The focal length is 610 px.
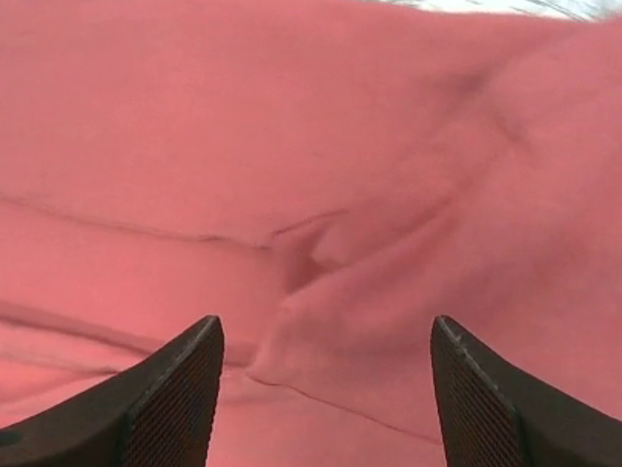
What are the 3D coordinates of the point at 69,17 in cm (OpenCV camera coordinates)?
(-11.0, -9.9, 28.1)

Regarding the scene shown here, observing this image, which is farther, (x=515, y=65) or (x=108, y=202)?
(x=108, y=202)

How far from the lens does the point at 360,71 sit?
24.9 centimetres

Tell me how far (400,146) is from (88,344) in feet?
0.54

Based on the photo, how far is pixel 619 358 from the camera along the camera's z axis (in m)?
0.22

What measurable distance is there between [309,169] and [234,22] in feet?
0.23

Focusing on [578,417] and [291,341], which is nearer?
[578,417]

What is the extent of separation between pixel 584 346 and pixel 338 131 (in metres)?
0.13

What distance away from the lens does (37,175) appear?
28.5 centimetres

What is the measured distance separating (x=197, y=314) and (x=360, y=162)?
0.316 ft

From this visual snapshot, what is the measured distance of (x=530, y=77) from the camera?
232 millimetres

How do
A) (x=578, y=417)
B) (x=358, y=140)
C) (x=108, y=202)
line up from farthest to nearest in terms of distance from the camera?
(x=108, y=202), (x=358, y=140), (x=578, y=417)

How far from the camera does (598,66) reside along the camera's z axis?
225mm

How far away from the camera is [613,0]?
0.736 feet

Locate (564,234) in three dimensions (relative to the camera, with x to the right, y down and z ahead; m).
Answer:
(0.097, 0.000, 0.228)

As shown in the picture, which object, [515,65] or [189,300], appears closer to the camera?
[515,65]

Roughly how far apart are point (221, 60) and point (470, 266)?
0.14 metres

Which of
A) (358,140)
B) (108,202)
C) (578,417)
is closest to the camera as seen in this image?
(578,417)

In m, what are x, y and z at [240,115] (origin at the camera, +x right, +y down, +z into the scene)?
(-0.030, -0.050, 0.260)

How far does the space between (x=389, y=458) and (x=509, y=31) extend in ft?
0.58

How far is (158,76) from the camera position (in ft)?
0.88

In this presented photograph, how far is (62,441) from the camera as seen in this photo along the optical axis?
0.07 metres

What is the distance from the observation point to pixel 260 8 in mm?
258
